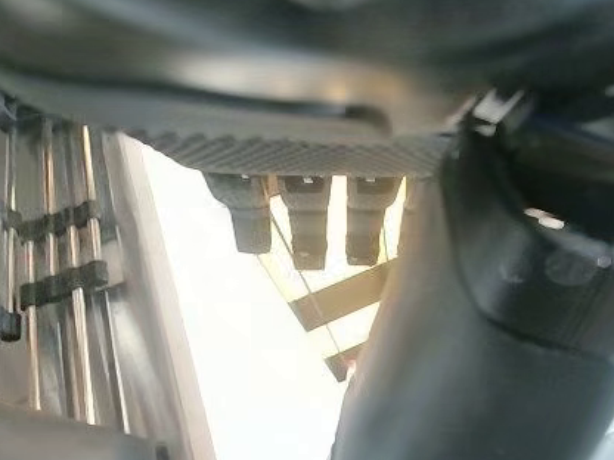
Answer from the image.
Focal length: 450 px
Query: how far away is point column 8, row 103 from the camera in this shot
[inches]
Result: Around 17.0 inches.
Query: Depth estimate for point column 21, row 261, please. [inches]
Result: Around 13.0 inches.
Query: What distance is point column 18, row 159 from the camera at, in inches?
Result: Around 15.9 inches.
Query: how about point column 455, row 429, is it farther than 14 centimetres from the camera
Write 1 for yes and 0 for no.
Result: 0
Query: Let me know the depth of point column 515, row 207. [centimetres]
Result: Around 4.8 centimetres.
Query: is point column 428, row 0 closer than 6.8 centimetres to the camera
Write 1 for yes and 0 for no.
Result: 1
